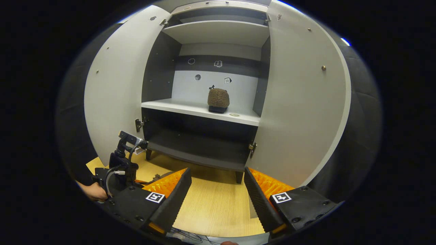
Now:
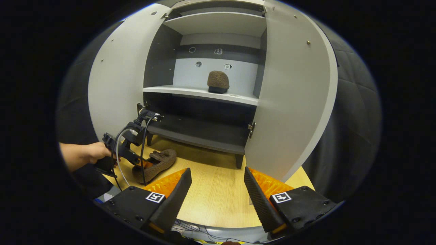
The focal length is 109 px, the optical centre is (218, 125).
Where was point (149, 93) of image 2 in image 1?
[147, 109]
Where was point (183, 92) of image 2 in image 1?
[183, 110]
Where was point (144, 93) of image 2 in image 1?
[142, 108]
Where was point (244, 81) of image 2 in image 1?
[243, 95]
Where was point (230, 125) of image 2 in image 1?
[229, 140]
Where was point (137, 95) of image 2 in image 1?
[135, 110]
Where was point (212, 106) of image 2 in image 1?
[211, 121]
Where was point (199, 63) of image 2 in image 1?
[198, 76]
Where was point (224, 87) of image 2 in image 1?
[225, 106]
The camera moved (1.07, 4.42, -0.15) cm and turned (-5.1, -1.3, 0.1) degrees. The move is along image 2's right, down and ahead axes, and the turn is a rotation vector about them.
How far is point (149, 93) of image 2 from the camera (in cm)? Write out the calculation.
Match in image 1: (147, 109)
Lens distortion: too large to triangulate
Depth ≈ 41.5 cm
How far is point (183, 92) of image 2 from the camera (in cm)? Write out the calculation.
Match in image 1: (183, 110)
Lens distortion: too large to triangulate
Depth ≈ 33.9 cm
